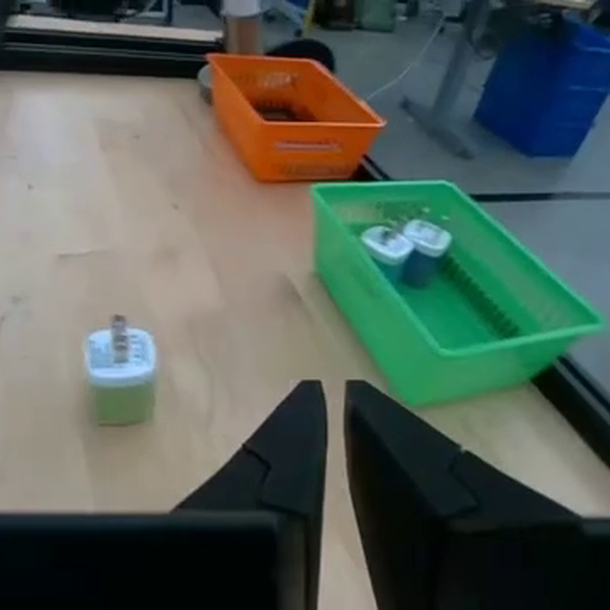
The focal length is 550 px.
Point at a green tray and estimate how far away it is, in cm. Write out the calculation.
Position in the image: (454, 288)
Endpoints: (387, 182), (513, 383)
Span in the image = sqrt((513 - 387)**2 + (383 - 182)**2) = 237 px
True span ~ 15.0 cm
Distance from the camera = focal length * true span / span in the image = 550 * 15.0 / 237 = 34.8 cm
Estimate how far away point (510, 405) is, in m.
0.31
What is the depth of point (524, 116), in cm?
289.2
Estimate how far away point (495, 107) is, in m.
3.06
